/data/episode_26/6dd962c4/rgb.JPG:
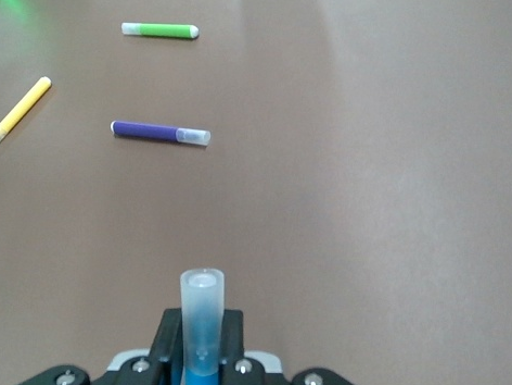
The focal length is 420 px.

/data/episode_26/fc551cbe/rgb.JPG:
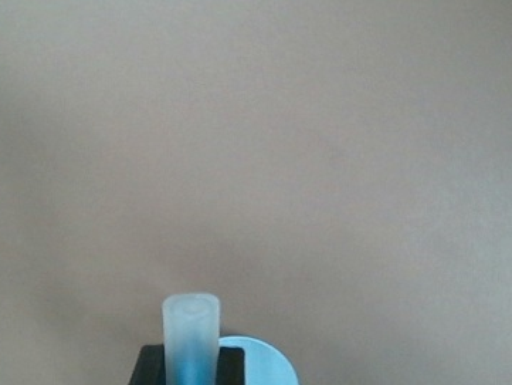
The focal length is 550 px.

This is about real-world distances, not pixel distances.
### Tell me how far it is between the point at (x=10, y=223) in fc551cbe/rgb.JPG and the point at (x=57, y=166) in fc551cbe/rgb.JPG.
48 millimeters

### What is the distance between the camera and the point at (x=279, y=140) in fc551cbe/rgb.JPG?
339 millimeters

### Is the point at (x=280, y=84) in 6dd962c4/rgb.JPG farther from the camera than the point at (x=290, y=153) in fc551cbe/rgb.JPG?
yes

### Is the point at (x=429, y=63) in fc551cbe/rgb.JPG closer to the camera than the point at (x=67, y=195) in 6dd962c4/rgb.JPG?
yes

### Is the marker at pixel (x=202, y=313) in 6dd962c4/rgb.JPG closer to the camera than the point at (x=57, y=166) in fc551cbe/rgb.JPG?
yes

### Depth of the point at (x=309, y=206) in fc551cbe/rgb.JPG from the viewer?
347 millimeters

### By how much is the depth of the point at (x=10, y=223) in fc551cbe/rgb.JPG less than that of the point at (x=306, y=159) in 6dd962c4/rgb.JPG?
61 millimeters

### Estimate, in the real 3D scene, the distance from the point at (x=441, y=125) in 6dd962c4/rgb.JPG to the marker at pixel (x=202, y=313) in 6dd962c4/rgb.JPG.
319 millimeters

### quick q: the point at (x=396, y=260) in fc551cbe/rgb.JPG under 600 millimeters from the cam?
yes

